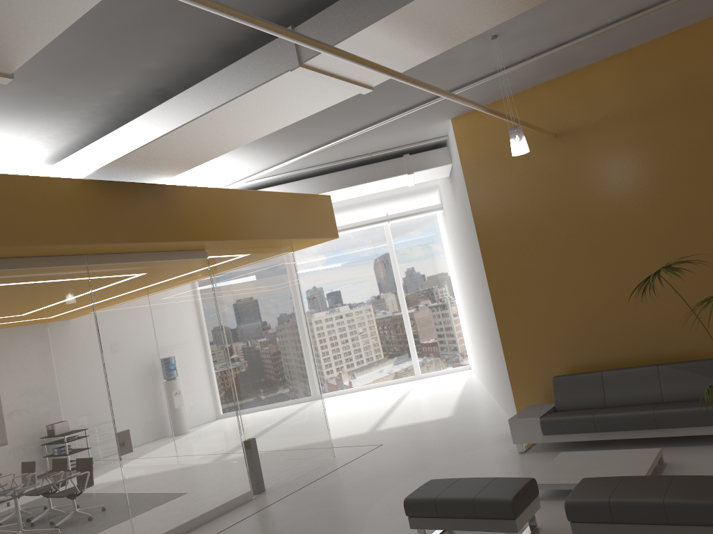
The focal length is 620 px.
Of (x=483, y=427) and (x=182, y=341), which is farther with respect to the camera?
(x=483, y=427)

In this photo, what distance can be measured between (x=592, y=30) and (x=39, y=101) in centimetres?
559

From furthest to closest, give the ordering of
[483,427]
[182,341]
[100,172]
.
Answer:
[483,427]
[182,341]
[100,172]

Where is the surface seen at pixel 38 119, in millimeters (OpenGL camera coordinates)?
(-3069, 1422, -5962)

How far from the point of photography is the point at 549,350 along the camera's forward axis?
821cm

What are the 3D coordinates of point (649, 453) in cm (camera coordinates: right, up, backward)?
(283, -180, -596)

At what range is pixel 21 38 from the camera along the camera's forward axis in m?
3.79

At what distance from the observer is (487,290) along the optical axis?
8835 millimetres

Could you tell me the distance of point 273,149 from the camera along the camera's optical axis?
8498 millimetres

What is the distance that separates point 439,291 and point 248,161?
900 centimetres

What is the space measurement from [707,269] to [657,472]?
8.47 ft

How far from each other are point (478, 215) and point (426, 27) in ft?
14.3

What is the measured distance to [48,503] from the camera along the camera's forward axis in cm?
592

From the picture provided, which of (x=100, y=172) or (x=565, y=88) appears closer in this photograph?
(x=100, y=172)

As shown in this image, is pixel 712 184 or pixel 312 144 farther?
pixel 312 144

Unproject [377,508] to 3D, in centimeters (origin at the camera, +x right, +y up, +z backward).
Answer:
(22, -254, -649)

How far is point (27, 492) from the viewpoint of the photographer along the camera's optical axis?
19.0 feet

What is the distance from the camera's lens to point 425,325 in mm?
16697

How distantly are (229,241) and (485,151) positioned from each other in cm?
371

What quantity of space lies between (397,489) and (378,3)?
16.9ft

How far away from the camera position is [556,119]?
798 cm

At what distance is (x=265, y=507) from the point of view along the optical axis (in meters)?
7.42

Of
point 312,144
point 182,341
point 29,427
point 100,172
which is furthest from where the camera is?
point 312,144
